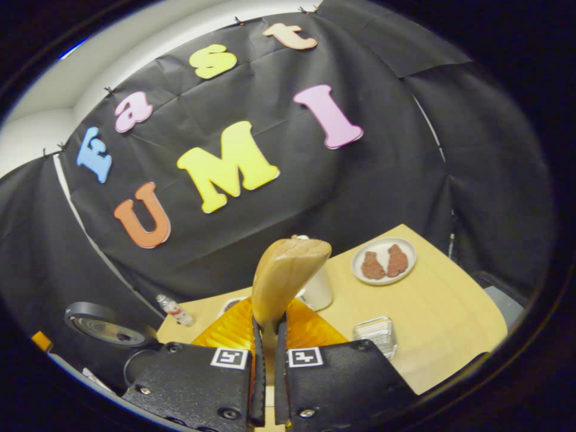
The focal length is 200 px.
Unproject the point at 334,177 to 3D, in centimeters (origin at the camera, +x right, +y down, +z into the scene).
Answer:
(18.2, -16.6, 71.9)

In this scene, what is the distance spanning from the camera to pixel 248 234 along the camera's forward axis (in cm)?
78.2

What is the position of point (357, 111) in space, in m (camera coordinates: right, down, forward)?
(0.297, -0.475, 0.642)

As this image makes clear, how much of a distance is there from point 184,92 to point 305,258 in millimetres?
964

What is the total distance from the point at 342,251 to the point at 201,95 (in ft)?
3.268

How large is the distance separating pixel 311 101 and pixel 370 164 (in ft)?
1.203

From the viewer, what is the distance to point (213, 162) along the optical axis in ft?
2.342

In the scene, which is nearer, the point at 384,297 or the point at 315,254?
the point at 315,254

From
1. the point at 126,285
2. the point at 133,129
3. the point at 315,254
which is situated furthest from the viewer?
the point at 126,285

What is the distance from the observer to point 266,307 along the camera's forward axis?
0.093m

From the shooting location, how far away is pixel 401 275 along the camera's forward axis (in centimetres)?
42.5

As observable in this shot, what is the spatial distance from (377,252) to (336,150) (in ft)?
1.452

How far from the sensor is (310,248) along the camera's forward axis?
0.292ft

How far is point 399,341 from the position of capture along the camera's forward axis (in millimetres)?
270

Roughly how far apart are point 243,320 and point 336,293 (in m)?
0.483

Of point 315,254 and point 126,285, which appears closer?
point 315,254

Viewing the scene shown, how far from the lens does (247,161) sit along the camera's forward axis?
0.717 m

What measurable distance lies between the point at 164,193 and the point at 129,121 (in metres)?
0.504

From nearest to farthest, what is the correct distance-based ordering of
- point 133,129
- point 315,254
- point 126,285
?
point 315,254 → point 133,129 → point 126,285

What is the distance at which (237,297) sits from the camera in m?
0.674

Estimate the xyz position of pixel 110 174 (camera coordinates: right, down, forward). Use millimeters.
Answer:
(-889, -250, 644)

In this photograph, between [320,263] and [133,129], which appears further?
[133,129]

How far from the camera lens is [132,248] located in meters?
0.747
